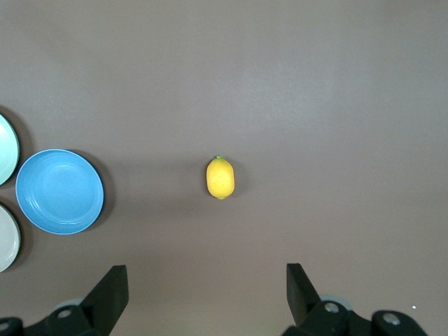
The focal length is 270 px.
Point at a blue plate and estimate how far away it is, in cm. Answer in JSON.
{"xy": [59, 192], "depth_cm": 61.7}
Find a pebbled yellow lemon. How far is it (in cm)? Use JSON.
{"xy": [220, 171], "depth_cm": 55.8}
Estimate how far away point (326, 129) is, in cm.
59.2
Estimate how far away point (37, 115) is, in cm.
60.0
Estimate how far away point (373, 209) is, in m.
0.619
